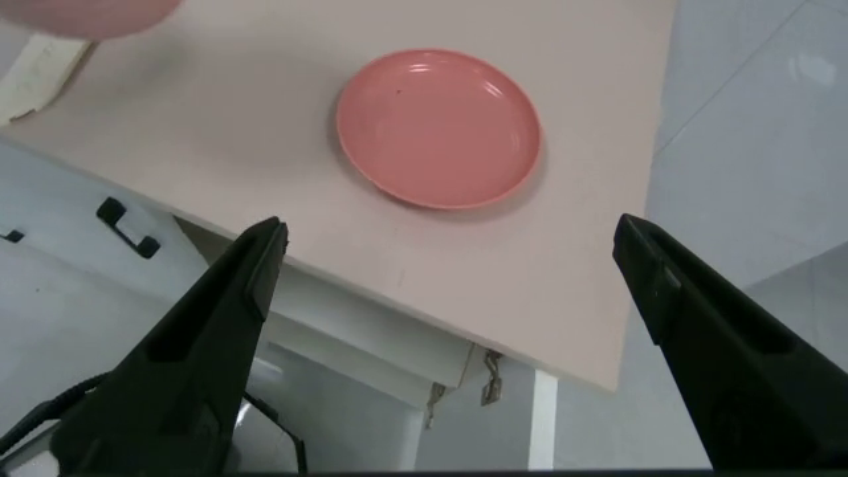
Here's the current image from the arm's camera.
depth from camera for the plate 37.1 centimetres.
Set the gripper width for the plate: how wide is it? 16.6 centimetres.
